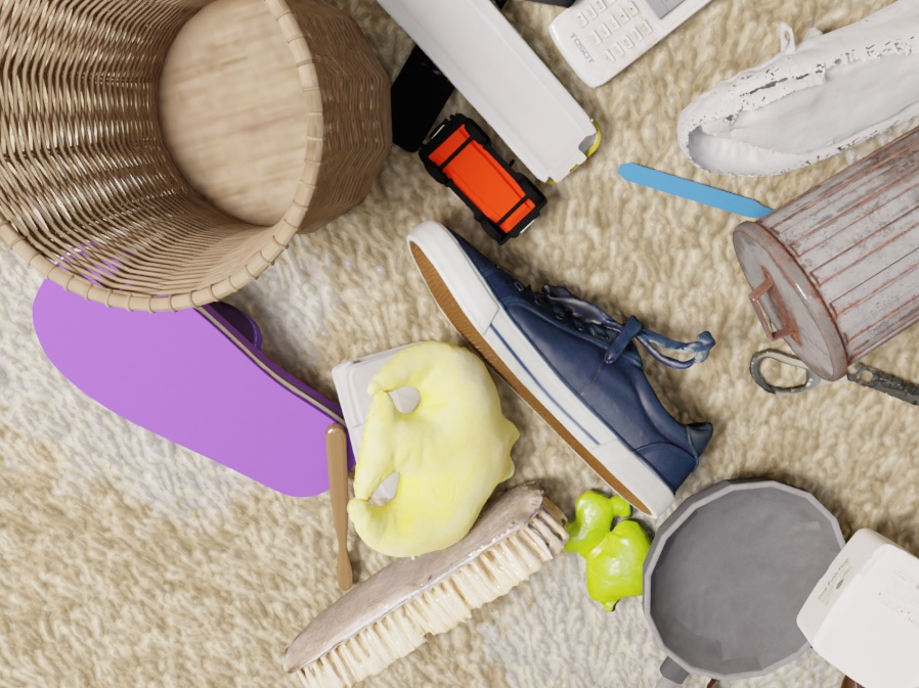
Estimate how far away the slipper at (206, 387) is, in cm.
73.7
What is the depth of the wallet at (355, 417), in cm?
75.2
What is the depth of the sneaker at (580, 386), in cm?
72.6
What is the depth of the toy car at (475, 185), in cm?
71.0
